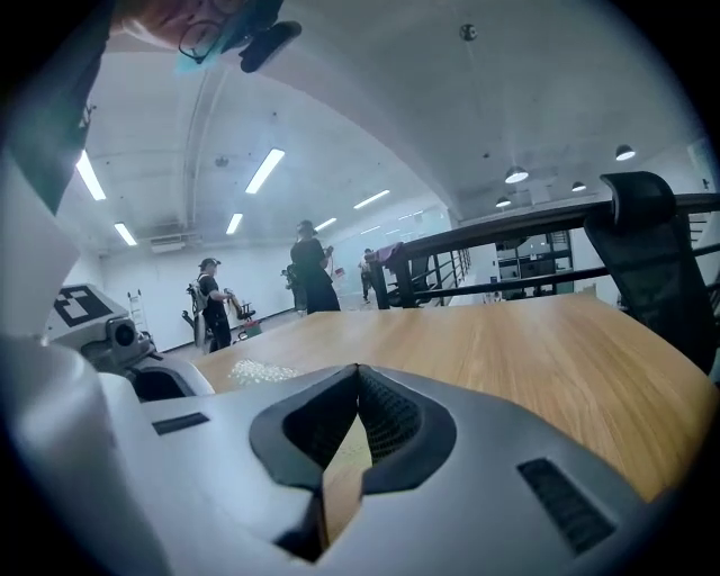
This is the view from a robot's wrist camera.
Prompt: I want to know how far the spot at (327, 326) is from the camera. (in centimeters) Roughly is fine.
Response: It's about 66 cm away.

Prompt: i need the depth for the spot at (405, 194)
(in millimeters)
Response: That's 4713 mm.

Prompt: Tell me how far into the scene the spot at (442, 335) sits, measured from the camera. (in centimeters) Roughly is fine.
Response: That's 36 cm.

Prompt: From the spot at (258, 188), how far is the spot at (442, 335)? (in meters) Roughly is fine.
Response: Roughly 3.56 m.

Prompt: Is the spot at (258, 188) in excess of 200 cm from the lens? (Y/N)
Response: Y.

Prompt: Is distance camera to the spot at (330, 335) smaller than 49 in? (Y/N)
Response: Y.

